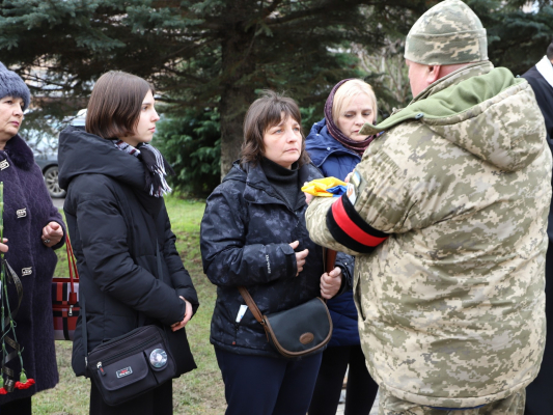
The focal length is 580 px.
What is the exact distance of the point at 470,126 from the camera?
1.79 metres

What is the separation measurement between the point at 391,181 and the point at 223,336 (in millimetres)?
1206

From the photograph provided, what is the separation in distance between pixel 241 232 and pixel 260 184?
242 mm

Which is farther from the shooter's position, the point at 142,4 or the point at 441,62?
the point at 142,4

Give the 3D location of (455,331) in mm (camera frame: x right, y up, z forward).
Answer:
(596, -412, 1942)

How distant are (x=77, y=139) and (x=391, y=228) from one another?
142cm

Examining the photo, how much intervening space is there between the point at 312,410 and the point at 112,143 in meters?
1.83

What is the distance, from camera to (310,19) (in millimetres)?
6070

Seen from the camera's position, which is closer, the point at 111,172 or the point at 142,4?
the point at 111,172

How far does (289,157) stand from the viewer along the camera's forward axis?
2.79m

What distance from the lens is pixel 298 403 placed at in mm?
2849

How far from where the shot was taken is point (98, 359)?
236 cm

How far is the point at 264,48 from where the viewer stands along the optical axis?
6175mm

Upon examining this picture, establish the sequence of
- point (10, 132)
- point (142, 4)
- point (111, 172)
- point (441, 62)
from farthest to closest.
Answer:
point (142, 4) > point (10, 132) > point (111, 172) > point (441, 62)

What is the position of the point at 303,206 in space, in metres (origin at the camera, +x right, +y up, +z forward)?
(0.13, 0.00, 2.81)

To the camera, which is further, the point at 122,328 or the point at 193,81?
the point at 193,81

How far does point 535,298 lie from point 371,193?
2.31 feet

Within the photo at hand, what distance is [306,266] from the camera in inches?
109

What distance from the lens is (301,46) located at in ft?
20.6

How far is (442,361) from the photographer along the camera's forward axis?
6.42ft

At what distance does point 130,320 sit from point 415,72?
155 cm

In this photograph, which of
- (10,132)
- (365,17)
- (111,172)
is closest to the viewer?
(111,172)

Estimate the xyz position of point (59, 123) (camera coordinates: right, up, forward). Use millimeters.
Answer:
(-2317, 892, 6204)
